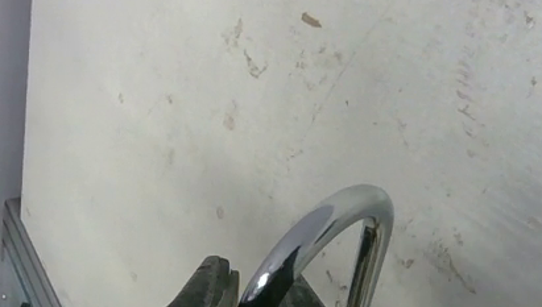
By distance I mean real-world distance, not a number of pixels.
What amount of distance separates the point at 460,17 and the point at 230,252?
6.39 inches

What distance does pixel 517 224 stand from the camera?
0.530ft

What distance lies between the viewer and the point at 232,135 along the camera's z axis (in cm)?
27.9

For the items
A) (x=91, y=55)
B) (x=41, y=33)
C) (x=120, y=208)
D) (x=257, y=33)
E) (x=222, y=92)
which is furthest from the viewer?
(x=41, y=33)

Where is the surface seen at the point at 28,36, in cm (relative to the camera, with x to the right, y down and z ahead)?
(-25.1, -12.1, 59.7)

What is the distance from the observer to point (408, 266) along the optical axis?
19.4 cm

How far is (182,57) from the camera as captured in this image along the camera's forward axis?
314mm

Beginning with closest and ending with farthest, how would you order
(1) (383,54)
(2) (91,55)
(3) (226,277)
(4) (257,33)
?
1. (3) (226,277)
2. (1) (383,54)
3. (4) (257,33)
4. (2) (91,55)

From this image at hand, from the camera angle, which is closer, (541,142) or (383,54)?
(541,142)

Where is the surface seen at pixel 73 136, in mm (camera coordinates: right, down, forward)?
(-164, -14, 472)

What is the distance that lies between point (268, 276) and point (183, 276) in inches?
8.43

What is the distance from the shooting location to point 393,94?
0.20 m

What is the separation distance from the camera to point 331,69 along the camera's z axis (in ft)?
0.72

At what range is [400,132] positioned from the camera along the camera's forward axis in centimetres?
19.5

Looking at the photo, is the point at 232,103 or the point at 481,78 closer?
the point at 481,78

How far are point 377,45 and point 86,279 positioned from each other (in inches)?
14.24

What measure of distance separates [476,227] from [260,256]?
0.12 meters

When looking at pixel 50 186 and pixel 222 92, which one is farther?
pixel 50 186

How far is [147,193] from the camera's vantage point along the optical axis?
36.2 centimetres

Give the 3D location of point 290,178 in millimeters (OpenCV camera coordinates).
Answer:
(8, 11, 243)

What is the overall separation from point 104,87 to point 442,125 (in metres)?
0.29

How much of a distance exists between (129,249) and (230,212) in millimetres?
136

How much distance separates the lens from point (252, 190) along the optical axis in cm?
26.7
